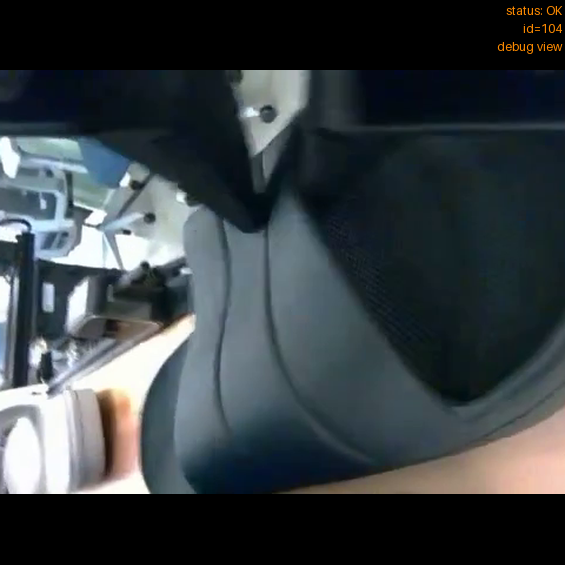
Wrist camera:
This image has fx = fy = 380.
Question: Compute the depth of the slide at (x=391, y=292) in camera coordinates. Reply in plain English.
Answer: The range from the camera to the slide at (x=391, y=292) is 0.09 metres.

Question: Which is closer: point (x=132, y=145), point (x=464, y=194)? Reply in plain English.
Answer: From the camera's viewpoint, the closer of point (x=132, y=145) and point (x=464, y=194) is point (x=132, y=145).

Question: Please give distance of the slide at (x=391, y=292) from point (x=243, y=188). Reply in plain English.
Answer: Straight-line distance, the slide at (x=391, y=292) to point (x=243, y=188): 0.04 metres.

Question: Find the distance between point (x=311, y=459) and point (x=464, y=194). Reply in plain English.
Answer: The 3D distance between point (x=311, y=459) and point (x=464, y=194) comes to 0.08 metres.

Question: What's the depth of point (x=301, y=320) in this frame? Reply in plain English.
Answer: Measured from the camera, point (x=301, y=320) is 0.09 metres away.

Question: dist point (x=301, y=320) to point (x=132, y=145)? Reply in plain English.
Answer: Point (x=301, y=320) and point (x=132, y=145) sit about 0.05 metres from each other.

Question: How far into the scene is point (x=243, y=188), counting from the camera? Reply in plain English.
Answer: Relative to the camera, point (x=243, y=188) sits at a depth of 0.09 metres.

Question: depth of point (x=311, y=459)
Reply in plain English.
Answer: Point (x=311, y=459) lies at roughly 0.11 metres from the camera.

